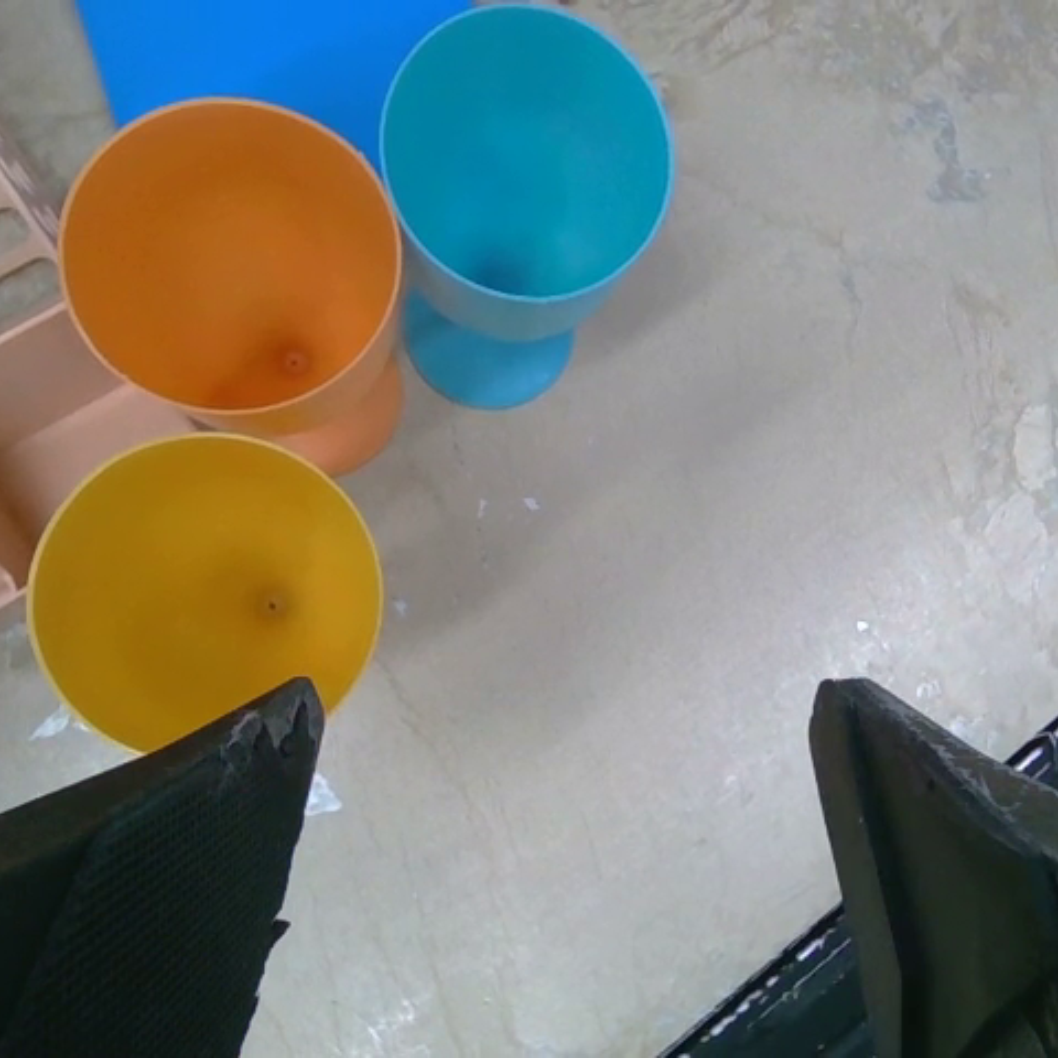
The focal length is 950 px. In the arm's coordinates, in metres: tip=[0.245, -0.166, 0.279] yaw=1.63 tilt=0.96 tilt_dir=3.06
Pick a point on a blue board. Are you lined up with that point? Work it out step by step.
Blue board: at (307, 56)
Spot straight below the gripper: (489, 666)
Gap right in the picture ≈ -0.086 m
Gap up in the picture ≈ 0.260 m
Picture right, in the arm's axes = (cos(yaw), sin(yaw)) = (cos(1.63), sin(1.63)) = (-0.059, 0.998)
Picture up, in the arm's axes = (-sin(yaw), cos(yaw)) = (-0.998, -0.059)
Move = gap right · picture right + gap up · picture up = -0.086 · (-0.059, 0.998) + 0.260 · (-0.998, -0.059) = (-0.254, -0.101) m
Goal = tip + move = (0.245, -0.166) + (-0.254, -0.101) = (-0.009, -0.267) m
Length of the move = √((-0.254)² + (-0.101)²) = 0.273 m
Lined up (within 0.02 m)? 0.273 ≥ 0.02, so no
